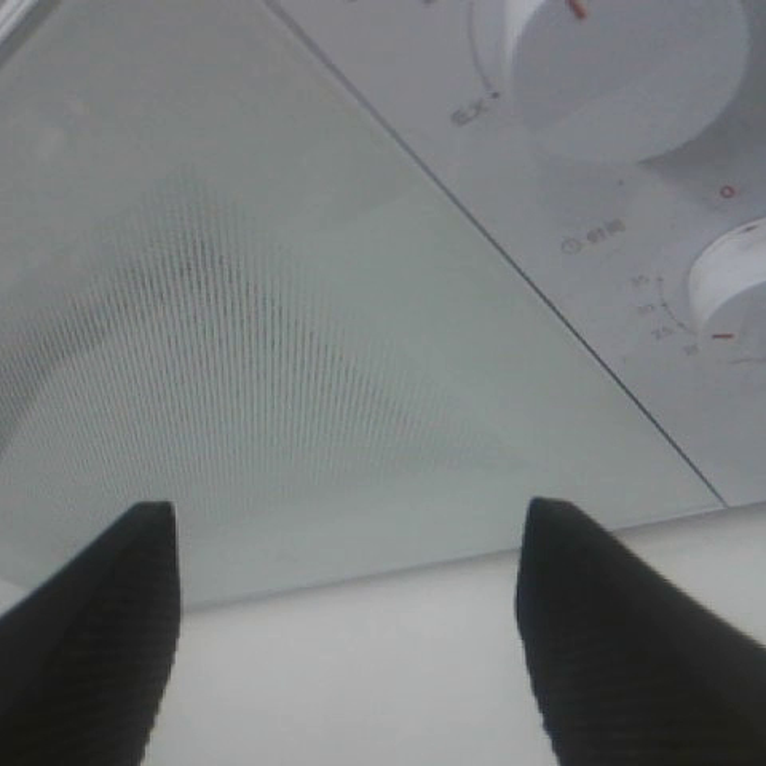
Q1. The round button located at x=616, y=80: how far above or below the gripper axis, as the wrist camera sees it? Say it as you would aloud.
A1. three inches up

Q2. am i left of the round button located at x=616, y=80
(yes/no)
A2. yes

